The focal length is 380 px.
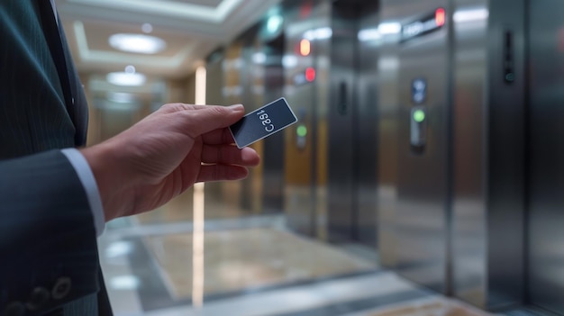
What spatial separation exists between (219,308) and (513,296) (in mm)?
1783

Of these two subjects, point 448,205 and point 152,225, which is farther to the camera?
point 152,225

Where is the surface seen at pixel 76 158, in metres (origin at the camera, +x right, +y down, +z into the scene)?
(-0.25, 0.00, 0.46)

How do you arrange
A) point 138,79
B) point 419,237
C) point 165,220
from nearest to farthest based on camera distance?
point 419,237 → point 165,220 → point 138,79

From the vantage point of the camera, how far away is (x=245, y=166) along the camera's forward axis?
1.00 metres

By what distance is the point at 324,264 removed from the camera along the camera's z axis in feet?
10.4

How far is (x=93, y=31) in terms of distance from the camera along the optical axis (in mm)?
6793

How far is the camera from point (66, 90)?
0.68 metres

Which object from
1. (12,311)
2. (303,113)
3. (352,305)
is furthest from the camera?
(303,113)

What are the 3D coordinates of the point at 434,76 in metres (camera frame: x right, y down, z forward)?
(1.04, -0.56, 2.57)

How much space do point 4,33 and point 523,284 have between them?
109 inches

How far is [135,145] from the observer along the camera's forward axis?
0.55m

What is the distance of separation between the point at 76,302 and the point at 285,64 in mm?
4569

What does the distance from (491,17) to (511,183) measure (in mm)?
993

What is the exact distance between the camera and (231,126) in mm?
802

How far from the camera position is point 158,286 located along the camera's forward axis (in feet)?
8.61

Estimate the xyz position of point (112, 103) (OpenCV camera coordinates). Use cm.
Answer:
(-485, -157, 1073)

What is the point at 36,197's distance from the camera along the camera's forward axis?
1.35ft

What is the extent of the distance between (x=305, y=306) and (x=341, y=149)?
2.07m

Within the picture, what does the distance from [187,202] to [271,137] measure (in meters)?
2.31

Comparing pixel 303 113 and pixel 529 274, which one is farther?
pixel 303 113

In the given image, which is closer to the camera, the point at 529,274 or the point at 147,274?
the point at 529,274

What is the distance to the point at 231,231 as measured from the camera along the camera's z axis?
15.0 feet
